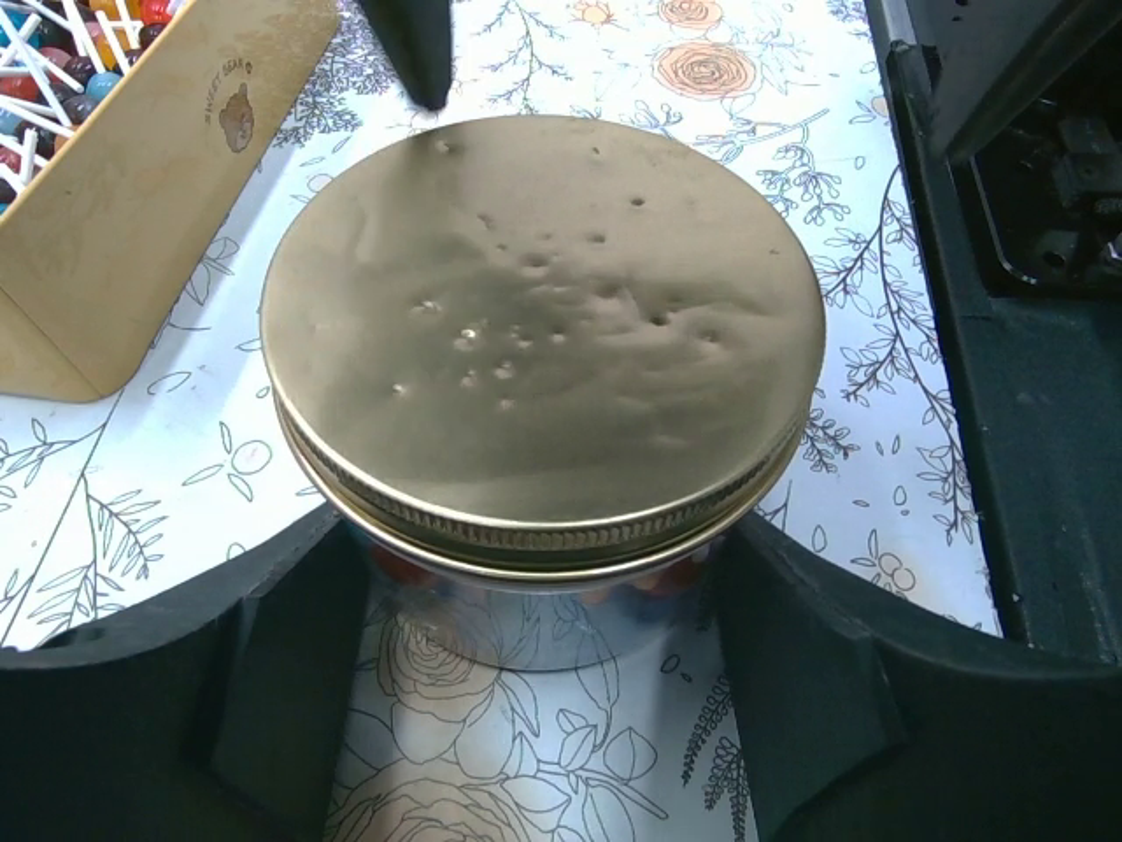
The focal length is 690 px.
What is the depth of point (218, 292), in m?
0.19
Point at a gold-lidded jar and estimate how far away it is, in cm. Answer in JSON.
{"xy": [544, 328], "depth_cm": 9.5}
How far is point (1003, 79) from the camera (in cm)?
9.5
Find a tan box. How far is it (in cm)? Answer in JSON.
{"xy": [107, 235], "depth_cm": 15.8}
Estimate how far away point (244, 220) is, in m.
0.20
